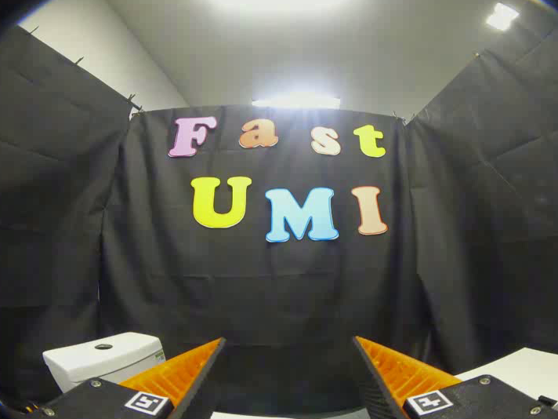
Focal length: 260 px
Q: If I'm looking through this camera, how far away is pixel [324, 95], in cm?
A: 290.0 centimeters
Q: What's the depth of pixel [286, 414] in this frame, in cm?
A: 91.2 centimeters
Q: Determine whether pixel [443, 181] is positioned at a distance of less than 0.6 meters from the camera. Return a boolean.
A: false
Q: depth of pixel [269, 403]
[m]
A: 0.937 meters
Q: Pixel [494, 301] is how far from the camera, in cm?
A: 71.9 centimeters
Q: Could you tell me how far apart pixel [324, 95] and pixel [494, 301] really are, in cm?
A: 302.5 centimeters
